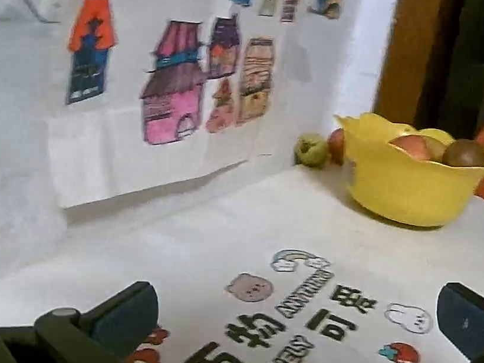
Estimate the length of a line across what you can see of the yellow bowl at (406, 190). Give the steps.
Actual size ≈ 16.6 cm
Edges: (345, 158), (475, 190)
Size in pixels = sqrt((475 - 345)^2 + (190 - 158)^2) = 134 px
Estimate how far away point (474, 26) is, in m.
0.898
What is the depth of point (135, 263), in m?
0.333
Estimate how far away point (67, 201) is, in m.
0.296
